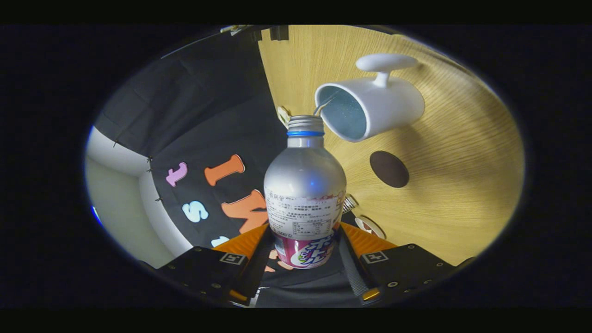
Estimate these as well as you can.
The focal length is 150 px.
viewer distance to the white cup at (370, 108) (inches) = 3
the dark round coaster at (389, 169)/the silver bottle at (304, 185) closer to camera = silver bottle
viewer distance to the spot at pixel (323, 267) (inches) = 27
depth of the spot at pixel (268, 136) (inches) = 27
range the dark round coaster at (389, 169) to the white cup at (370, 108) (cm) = 16
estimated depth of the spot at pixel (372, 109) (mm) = 78
